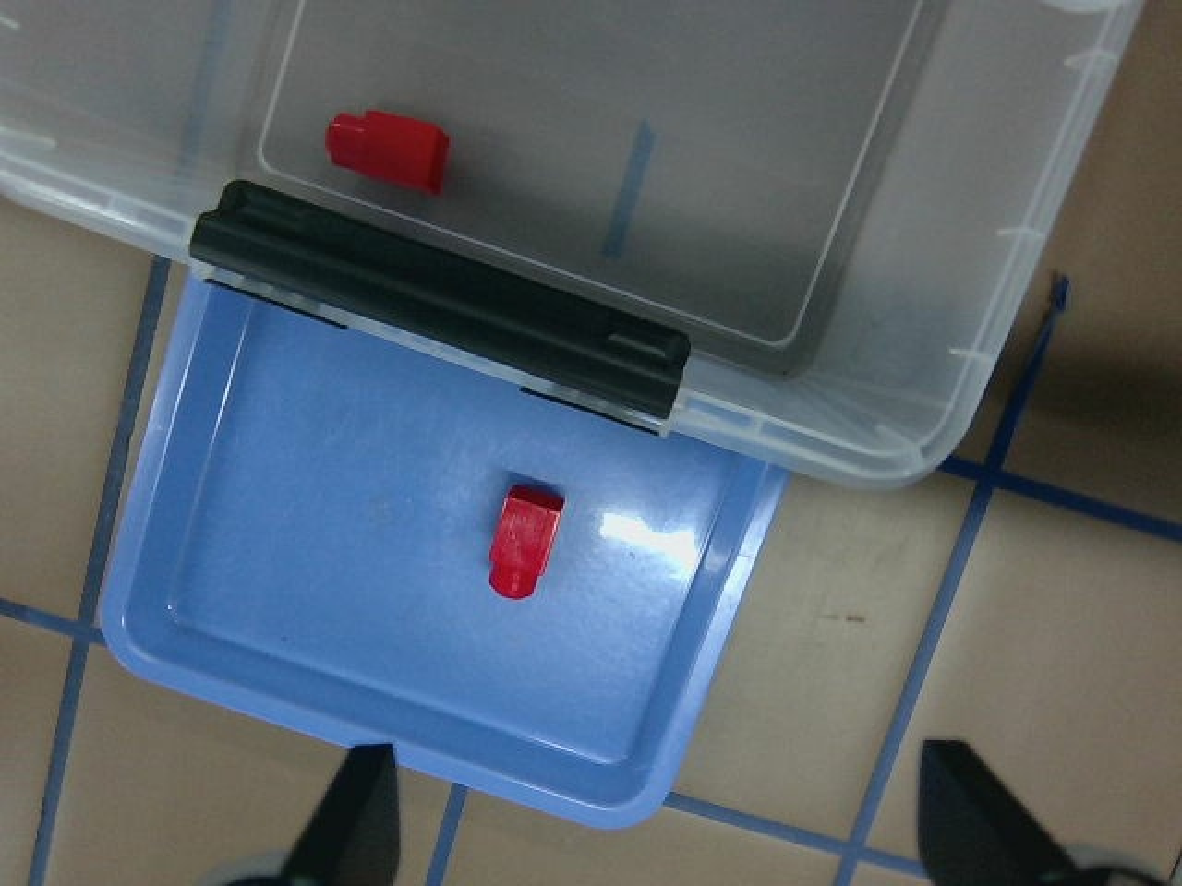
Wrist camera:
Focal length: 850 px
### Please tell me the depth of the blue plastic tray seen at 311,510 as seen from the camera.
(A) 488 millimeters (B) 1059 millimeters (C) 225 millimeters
A

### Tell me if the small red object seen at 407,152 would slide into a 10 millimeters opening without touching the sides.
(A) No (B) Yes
A

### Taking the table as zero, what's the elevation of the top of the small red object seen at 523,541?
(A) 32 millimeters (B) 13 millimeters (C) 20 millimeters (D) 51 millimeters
A

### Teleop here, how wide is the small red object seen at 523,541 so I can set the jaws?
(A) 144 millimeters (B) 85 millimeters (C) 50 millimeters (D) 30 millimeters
D

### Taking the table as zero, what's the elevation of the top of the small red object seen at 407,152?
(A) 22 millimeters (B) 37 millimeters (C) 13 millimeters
B

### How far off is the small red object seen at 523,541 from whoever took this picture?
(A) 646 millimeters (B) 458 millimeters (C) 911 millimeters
B

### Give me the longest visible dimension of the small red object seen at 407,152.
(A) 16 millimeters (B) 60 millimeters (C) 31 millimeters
B

